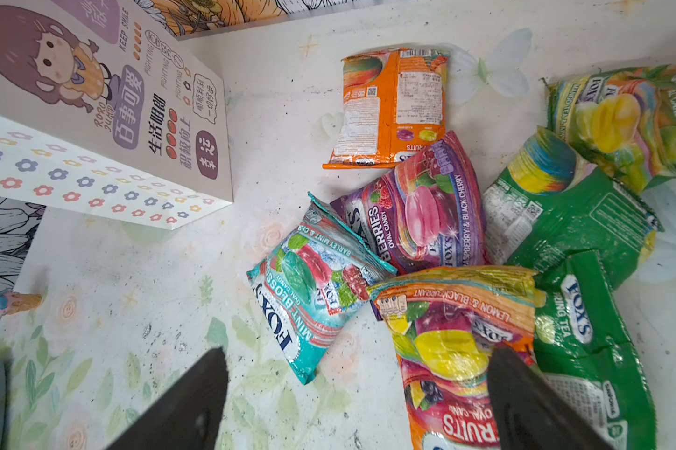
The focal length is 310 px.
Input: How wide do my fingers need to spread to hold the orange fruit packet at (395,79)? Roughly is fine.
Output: 11 cm
